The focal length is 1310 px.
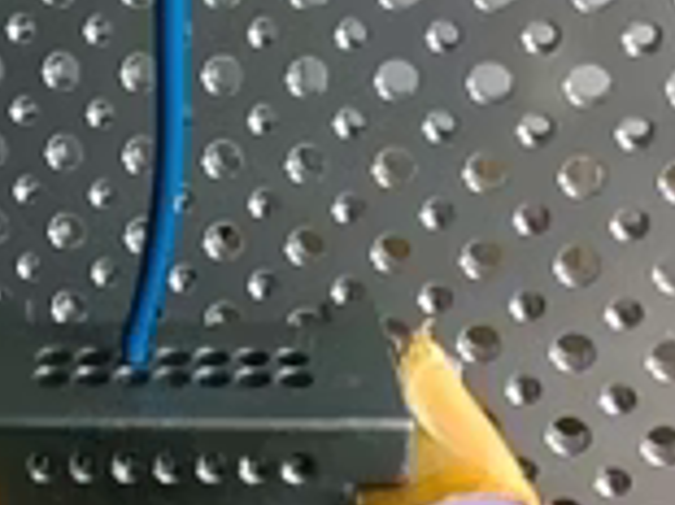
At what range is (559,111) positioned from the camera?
0.954 ft

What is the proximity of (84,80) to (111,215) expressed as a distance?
0.03 m

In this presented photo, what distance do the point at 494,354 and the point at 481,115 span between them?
0.06 meters

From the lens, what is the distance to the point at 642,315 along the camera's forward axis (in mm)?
301

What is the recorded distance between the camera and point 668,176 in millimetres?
293

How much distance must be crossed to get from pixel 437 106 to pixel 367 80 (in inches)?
0.65

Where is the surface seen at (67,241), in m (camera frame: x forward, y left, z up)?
(0.320, 0.067, 0.003)

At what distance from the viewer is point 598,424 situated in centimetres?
30.9

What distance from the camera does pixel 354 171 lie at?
0.30 meters

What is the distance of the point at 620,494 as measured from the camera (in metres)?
0.31

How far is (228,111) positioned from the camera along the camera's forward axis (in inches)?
11.94

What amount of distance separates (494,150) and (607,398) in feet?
0.20

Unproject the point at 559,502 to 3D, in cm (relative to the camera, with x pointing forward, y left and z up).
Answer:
(32.0, -5.1, -5.8)

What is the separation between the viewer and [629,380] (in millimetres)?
305

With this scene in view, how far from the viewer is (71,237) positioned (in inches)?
12.57

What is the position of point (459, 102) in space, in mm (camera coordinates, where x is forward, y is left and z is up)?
(294, -27, 33)
